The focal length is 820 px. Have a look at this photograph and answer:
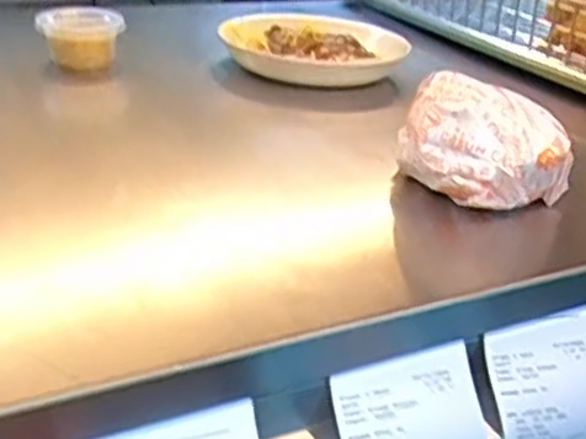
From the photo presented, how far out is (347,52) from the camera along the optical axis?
712 millimetres

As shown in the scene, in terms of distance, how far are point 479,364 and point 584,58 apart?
0.431m

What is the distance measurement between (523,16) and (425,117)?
1.217 feet

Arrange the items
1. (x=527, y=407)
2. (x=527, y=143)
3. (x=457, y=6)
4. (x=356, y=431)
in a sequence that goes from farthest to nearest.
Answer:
1. (x=457, y=6)
2. (x=527, y=143)
3. (x=527, y=407)
4. (x=356, y=431)

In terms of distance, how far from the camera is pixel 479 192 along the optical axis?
0.472 metres

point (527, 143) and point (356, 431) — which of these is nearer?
point (356, 431)

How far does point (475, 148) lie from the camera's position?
1.535ft

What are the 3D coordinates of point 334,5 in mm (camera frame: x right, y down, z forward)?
(51, -266, 1019)

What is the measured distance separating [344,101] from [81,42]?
22.9cm

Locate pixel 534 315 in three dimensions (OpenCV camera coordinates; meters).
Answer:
(0.131, 0.052, 0.442)

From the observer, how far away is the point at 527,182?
47.5 cm

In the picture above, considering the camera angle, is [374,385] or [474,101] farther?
[474,101]

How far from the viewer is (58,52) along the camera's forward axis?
697 millimetres

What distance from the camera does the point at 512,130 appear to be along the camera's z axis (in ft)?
1.549

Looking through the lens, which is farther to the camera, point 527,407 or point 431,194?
point 431,194

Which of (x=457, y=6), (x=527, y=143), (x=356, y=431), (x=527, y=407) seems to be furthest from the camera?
(x=457, y=6)

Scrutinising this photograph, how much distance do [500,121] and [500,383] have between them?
15.1 cm

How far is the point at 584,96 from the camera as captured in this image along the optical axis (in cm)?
73.2

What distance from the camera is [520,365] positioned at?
0.429 metres

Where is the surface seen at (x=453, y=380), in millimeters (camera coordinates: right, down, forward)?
(80, 81, 410)

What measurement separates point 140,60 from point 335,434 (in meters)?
0.463

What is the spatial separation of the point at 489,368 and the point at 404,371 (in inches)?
2.01

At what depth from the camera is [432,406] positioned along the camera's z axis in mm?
402
